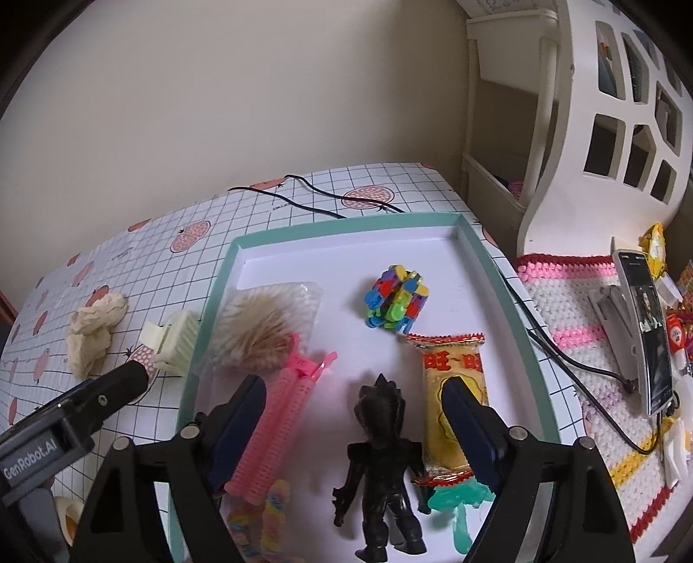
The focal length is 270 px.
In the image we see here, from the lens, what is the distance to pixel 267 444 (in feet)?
0.40

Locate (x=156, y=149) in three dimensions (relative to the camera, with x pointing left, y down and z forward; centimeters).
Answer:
(36.6, -29.2, 33.3)

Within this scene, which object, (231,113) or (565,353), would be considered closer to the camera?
(565,353)

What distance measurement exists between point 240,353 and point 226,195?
344 mm

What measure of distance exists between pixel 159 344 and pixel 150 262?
198 millimetres

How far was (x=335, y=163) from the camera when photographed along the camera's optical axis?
430 mm

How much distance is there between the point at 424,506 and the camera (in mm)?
114

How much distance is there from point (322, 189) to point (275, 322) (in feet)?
0.83

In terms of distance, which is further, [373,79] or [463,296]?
[373,79]

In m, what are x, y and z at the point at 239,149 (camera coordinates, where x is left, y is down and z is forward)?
(0.196, -0.274, 0.381)

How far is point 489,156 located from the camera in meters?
0.40

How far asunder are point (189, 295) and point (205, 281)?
2.4 centimetres

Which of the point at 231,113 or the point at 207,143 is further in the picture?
the point at 207,143

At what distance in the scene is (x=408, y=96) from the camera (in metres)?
0.34

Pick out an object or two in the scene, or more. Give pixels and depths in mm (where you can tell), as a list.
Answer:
- multicoloured block toy (396, 296): 175 mm
- yellow snack packet (436, 413)
- pink hair roller (277, 425): 132 mm
- black cable (308, 208)

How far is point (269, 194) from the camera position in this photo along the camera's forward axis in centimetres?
36.8

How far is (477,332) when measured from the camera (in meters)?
0.19

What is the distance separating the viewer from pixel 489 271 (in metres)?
0.20
